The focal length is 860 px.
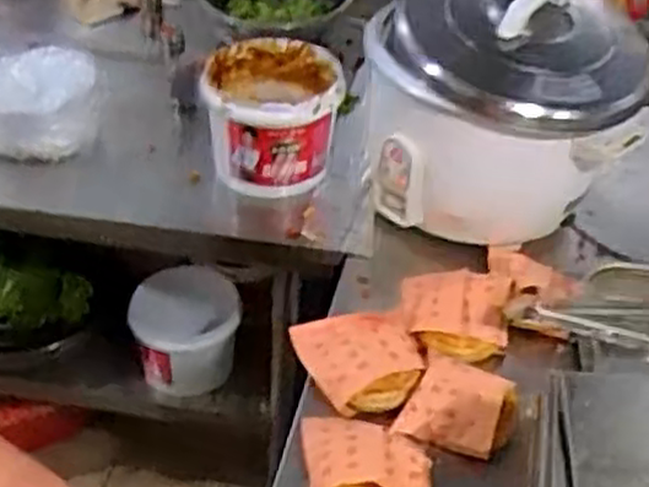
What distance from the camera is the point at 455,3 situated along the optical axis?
1037mm

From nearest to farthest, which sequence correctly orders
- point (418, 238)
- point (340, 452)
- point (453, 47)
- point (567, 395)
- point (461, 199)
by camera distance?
point (567, 395), point (340, 452), point (453, 47), point (461, 199), point (418, 238)

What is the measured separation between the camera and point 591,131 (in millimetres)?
916

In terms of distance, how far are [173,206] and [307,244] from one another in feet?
0.658

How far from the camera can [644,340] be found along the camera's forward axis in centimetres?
90.0

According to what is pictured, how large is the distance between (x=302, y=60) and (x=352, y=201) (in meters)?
0.192

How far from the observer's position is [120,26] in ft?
4.288

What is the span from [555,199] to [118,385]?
74.4 cm

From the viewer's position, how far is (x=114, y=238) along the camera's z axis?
41.88 inches

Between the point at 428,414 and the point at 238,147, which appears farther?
the point at 238,147

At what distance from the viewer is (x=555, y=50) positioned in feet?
3.021

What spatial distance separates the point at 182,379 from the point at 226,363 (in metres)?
0.077

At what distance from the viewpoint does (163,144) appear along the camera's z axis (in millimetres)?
1156

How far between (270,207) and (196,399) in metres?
0.423

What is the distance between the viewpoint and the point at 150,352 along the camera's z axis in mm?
1336

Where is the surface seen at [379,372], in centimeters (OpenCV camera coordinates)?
(5.7, 13.4, 89.8)

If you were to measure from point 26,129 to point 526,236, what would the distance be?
61.8cm

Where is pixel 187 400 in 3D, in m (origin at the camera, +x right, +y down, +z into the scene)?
(-0.219, 0.250, 1.366)

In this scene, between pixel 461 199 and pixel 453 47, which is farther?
pixel 461 199

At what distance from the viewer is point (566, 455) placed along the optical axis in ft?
2.068

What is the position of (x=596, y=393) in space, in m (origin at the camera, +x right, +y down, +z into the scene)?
(0.207, 0.114, 0.658)

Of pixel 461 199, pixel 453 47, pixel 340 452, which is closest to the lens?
pixel 340 452
